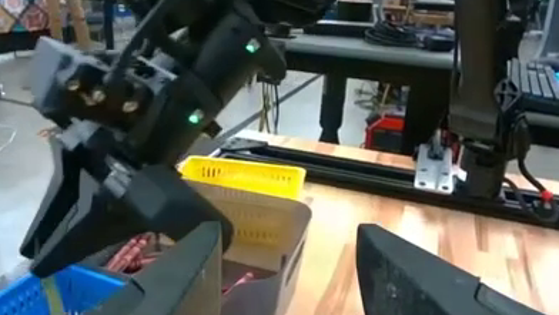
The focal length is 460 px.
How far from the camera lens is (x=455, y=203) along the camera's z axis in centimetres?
63.4

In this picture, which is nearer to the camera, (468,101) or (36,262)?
(36,262)

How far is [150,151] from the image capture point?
0.900ft

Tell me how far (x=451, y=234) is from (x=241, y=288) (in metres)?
0.333

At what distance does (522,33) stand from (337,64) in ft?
1.639

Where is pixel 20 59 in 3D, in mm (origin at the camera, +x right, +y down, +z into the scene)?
(-2919, -1111, 5012)

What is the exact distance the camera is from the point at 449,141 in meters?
0.751

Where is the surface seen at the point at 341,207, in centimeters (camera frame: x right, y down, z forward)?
(8.0, 6.6, 61.4)

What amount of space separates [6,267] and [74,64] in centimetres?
185.4

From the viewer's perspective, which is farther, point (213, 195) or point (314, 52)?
point (314, 52)

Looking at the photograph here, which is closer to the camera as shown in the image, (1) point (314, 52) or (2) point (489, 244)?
(2) point (489, 244)

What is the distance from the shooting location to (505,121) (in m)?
0.579

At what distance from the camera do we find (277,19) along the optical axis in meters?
0.311

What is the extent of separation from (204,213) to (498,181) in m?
0.501

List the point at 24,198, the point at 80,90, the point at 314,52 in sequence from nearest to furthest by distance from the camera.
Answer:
the point at 80,90 < the point at 314,52 < the point at 24,198

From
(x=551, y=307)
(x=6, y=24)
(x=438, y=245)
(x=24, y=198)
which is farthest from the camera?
(x=6, y=24)

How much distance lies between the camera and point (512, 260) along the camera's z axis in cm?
52.5

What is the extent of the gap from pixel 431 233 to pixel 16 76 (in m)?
4.870

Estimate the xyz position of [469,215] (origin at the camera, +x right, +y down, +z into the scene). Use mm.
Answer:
(247, 76, 616)

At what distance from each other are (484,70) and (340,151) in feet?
0.959

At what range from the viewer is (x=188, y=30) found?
0.285m

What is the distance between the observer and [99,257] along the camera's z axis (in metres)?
0.431

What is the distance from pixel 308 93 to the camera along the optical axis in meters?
4.013
